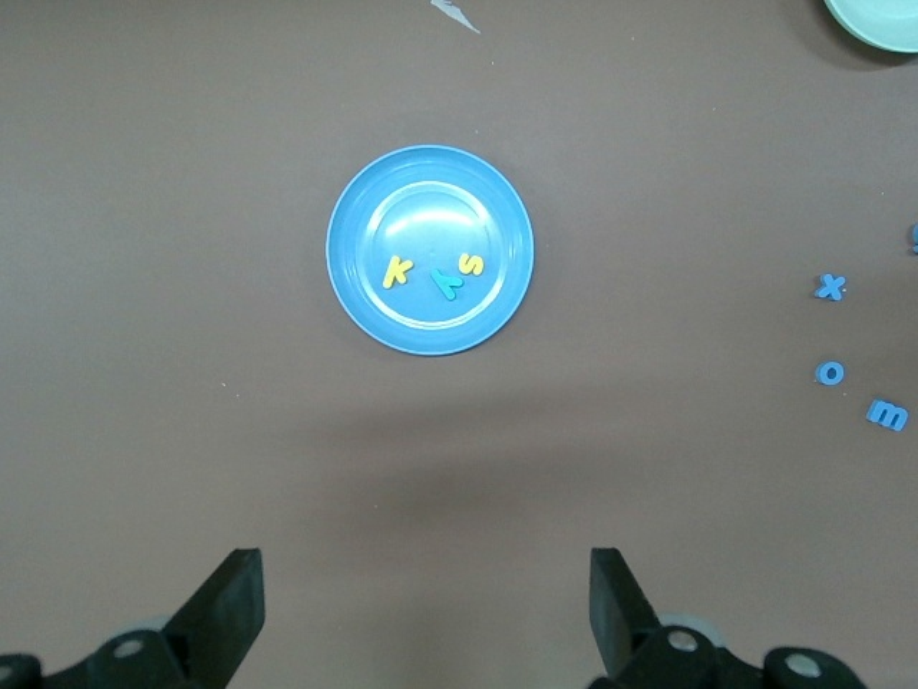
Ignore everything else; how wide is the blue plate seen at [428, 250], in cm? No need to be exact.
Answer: roughly 20 centimeters
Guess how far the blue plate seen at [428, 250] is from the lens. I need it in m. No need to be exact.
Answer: Roughly 0.55 meters.
